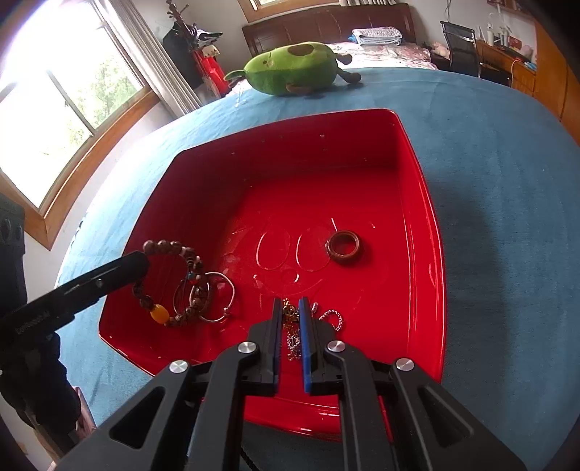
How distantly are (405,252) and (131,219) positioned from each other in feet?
1.406

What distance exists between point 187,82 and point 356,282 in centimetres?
232.5

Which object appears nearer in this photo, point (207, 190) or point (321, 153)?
point (321, 153)

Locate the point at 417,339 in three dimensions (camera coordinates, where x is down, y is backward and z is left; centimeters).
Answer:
(6.0, -12.0, -8.4)

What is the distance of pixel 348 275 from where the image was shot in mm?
170

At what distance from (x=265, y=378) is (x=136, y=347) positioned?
0.175 meters

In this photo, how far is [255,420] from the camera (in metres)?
0.079

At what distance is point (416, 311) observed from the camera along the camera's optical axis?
0.133m

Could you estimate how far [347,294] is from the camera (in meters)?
0.162

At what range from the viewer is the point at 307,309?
10.8cm

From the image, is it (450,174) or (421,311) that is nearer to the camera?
(421,311)

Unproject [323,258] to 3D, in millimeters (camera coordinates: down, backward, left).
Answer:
(9, -184, -29)

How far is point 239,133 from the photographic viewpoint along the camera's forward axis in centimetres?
21.1

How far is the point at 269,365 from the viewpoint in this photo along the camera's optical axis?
0.073 meters

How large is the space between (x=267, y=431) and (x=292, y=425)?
0.077 meters

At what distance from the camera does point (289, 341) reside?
6.11 inches

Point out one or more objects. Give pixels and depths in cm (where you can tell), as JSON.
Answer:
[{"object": "gold chain", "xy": [289, 312]}, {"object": "brown ring", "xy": [343, 246]}, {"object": "orange bead", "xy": [159, 313], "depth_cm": 14.3}, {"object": "red tray", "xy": [427, 225], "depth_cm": 10.5}, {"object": "green plush toy", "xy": [293, 69], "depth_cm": 30.6}, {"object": "silver bangles", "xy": [214, 297]}]

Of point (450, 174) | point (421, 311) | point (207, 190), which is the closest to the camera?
point (421, 311)
